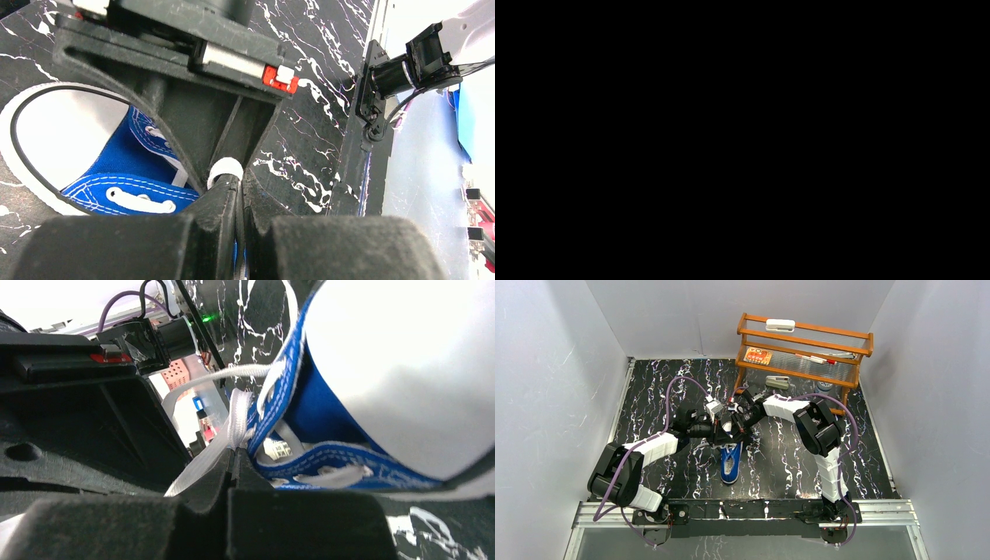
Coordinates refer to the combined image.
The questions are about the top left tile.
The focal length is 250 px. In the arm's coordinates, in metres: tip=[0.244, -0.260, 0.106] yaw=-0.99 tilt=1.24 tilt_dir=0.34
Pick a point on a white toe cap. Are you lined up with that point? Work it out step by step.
White toe cap: pixel (54, 137)
Going straight down, the gripper lands at: (179, 187)
Offset right in the image ≈ -0.093 m
Offset up in the image ≈ 0.018 m
Image right, in the arm's axes = (cos(yaw), sin(yaw)) = (cos(-0.99), sin(-0.99)) = (0.549, -0.836)
Image up, in the arm's axes = (-sin(yaw), cos(yaw)) = (0.836, 0.549)
Move = offset right * image right + offset up * image up = -0.093 * (0.549, -0.836) + 0.018 * (0.836, 0.549) = (-0.036, 0.088) m
Target = tip + move = (0.244, -0.260) + (-0.036, 0.088) = (0.208, -0.172) m
Length of the move = sqrt((-0.036)^2 + 0.088^2) = 0.095 m
Lined up (within 0.02 m)? 0.095 >= 0.02, so no
